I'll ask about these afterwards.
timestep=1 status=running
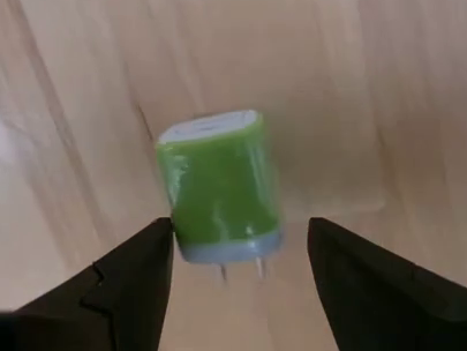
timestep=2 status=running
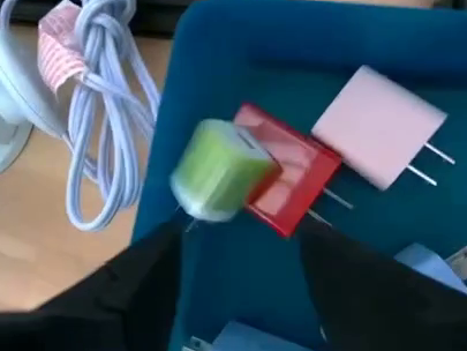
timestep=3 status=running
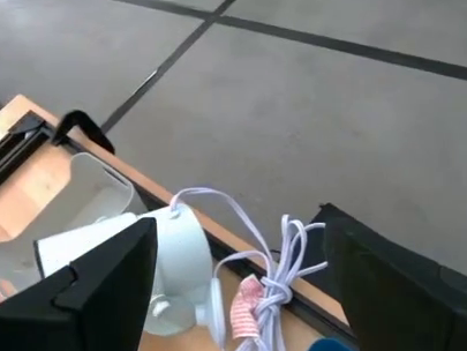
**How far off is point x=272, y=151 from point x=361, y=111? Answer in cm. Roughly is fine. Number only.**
41

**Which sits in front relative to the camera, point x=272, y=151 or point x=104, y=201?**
point x=104, y=201

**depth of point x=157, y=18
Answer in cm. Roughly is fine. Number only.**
242

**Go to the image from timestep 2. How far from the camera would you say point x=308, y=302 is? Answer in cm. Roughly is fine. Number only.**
20

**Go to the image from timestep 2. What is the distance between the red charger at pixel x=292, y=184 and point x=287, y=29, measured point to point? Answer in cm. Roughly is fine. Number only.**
7

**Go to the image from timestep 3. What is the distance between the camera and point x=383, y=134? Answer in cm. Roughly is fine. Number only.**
152

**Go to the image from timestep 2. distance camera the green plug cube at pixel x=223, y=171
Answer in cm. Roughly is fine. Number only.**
14

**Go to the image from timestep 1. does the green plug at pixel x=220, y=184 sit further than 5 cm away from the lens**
yes

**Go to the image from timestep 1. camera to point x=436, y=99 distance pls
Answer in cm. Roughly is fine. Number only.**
11

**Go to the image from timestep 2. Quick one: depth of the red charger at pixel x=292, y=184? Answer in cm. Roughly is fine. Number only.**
18

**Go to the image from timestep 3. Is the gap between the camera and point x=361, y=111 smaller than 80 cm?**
no

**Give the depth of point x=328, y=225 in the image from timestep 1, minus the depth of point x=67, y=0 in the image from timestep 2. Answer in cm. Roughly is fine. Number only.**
-11

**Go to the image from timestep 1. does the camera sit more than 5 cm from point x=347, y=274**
yes

